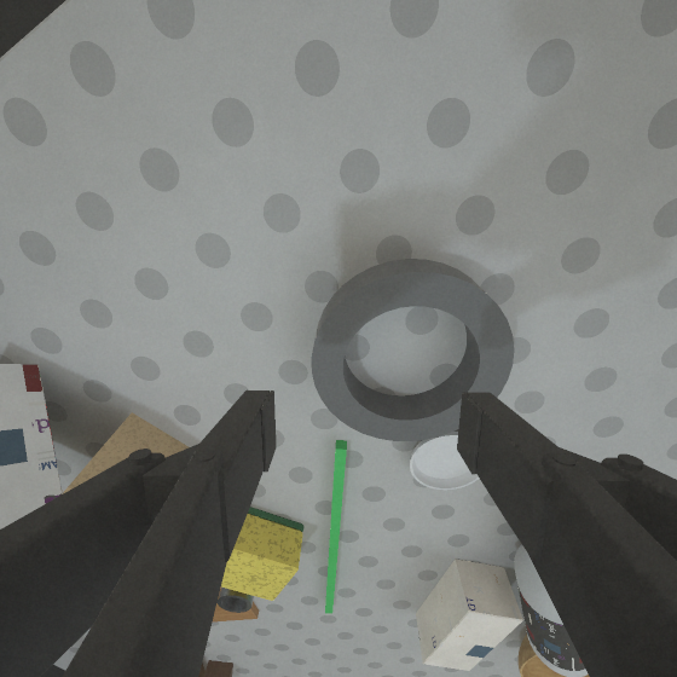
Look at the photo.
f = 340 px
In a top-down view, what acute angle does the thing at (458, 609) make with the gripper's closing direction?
about 77°
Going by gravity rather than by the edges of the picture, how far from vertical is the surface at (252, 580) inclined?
about 90°
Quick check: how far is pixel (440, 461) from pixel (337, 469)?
about 8cm
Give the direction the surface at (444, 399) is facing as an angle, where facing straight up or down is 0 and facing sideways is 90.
about 90°
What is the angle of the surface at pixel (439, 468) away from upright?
about 90°
